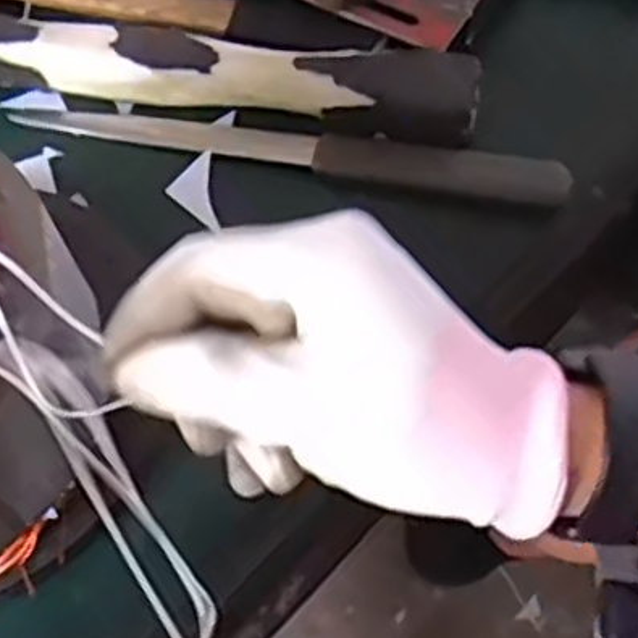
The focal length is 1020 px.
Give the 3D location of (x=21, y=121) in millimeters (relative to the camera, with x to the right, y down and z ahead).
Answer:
(-156, -104, 527)

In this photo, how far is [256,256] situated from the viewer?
0.955 feet

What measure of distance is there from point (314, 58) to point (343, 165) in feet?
0.180

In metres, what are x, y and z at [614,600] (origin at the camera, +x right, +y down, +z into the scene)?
(0.098, 0.092, 0.350)

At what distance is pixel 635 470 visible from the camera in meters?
0.303

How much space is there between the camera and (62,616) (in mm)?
402

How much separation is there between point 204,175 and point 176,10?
99 millimetres

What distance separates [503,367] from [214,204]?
8.97 inches

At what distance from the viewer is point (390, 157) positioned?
1.607 feet

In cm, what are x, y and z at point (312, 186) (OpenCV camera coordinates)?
(-0.3, -6.4, 49.1)

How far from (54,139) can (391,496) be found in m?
0.308

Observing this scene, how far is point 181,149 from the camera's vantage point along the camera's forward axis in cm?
50.7

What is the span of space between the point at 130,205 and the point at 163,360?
221 millimetres

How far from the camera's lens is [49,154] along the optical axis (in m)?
0.512

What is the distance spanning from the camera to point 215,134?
505 millimetres

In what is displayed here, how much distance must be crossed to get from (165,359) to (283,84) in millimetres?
238

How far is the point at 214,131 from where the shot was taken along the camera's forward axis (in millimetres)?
506

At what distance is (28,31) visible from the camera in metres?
0.514
